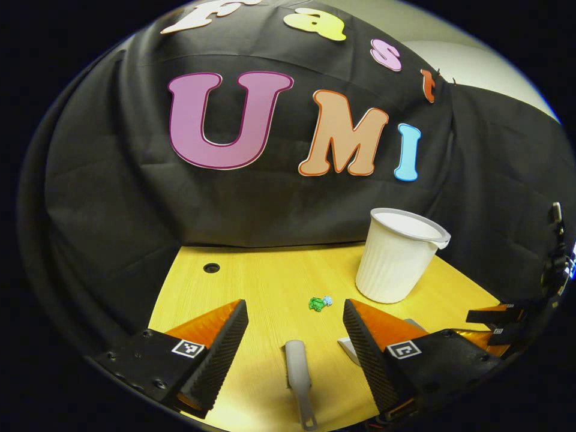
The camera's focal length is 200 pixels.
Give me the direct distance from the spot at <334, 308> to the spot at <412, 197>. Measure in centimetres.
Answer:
55.9 centimetres
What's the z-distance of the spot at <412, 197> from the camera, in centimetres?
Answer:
63.7 centimetres
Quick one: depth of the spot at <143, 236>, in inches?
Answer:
18.1 inches
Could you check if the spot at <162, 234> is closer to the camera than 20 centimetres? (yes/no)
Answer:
no
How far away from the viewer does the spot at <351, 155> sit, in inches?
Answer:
20.8 inches
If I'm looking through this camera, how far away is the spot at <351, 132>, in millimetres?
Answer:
490 millimetres
